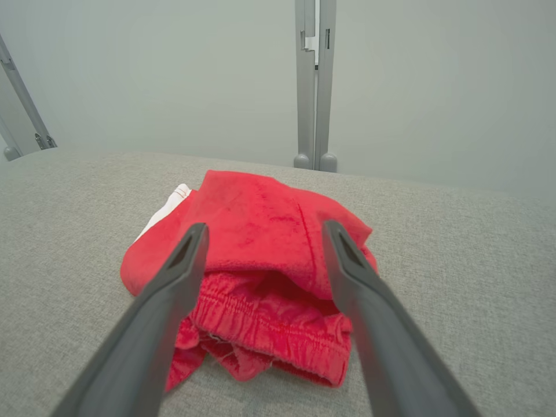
Measured from the camera, the spot at pixel (296, 150) sits behind the elastic waistband seen at (267, 325) by 57.7 cm.
How much farther the spot at pixel (58, 32) is than the spot at pixel (254, 304) from the camera: 58.6 cm.
Out of the spot at pixel (291, 332) and the spot at pixel (471, 278), closest to the camera is the spot at pixel (291, 332).
In this image, the depth of the spot at pixel (32, 260) is roughly 25.7 cm.
In the real scene, the elastic waistband seen at (267, 325) and the spot at pixel (291, 332) are separated by 1.3 cm, point to point.
The spot at pixel (288, 343) has a depth from the camera of 14.3 cm.
